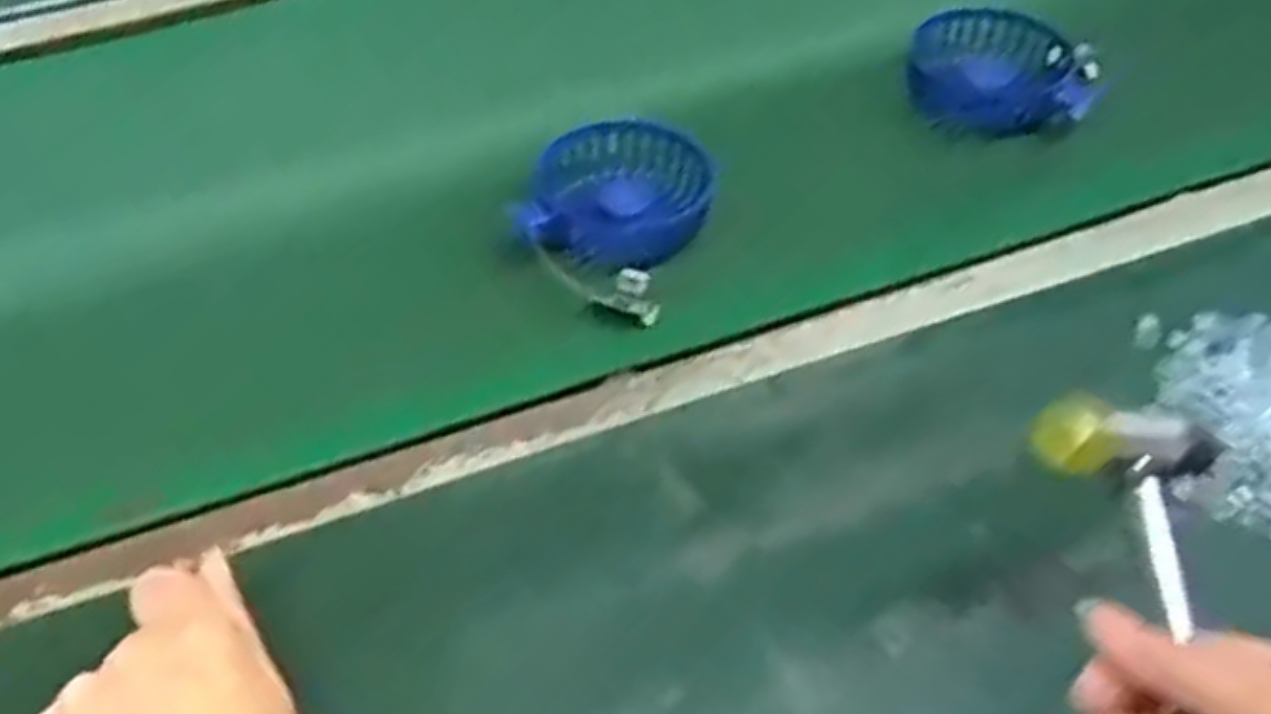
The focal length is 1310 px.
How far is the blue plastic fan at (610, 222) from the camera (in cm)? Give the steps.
Endpoints: (661, 123), (575, 294)
Real span ≈ 9.8 cm
Span in the image = sqrt((661 - 575)^2 + (294 - 123)^2) = 191 px
Depth = focal length * real span / span in the image = 1310 * 9.8 / 191 = 67.2 cm
